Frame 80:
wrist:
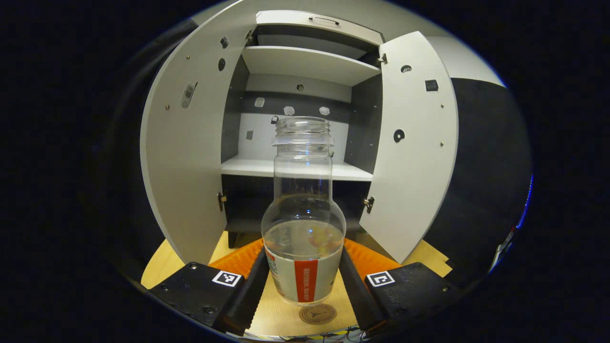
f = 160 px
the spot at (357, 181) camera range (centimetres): 56
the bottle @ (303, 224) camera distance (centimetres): 9
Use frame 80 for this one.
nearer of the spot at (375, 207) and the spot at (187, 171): spot at (187, 171)
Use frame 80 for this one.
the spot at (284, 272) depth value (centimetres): 9
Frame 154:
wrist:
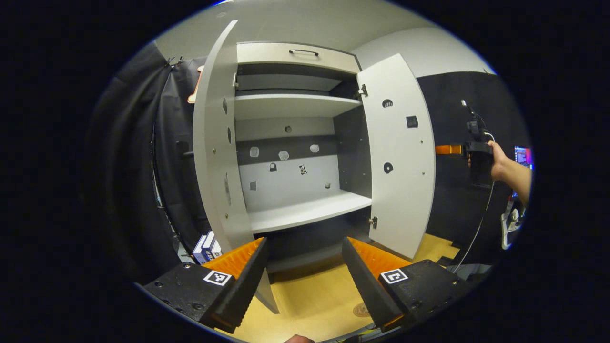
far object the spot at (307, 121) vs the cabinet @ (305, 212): spot at (307, 121)
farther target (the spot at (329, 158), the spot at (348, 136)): spot at (329, 158)
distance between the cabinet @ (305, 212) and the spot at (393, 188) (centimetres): 32
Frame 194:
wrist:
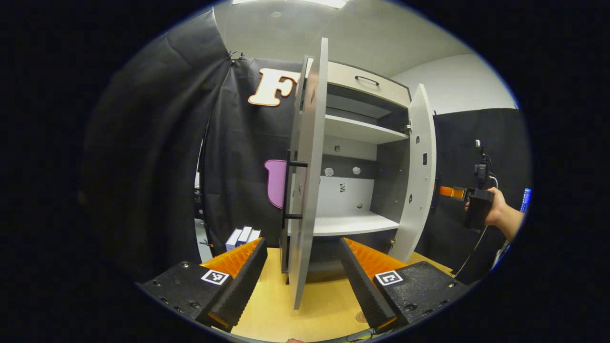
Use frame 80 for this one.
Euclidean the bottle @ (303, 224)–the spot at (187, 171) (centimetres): 24
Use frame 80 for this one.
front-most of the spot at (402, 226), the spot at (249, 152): spot at (402, 226)
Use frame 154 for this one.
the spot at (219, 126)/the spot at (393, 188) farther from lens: spot at (393, 188)
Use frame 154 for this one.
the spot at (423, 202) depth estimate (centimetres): 33
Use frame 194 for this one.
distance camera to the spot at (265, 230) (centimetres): 82
